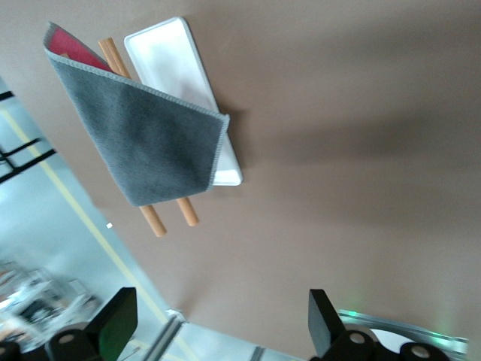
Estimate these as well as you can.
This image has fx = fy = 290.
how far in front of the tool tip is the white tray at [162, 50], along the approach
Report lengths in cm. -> 23.0 cm
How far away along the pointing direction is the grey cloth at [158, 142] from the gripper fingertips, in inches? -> 6.8 in
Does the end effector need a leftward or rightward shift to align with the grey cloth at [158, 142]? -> left
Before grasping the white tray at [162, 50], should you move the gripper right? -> nope
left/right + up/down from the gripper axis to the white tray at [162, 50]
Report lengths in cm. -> 9.4 cm left; 21.5 cm up
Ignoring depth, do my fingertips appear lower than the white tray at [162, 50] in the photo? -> yep
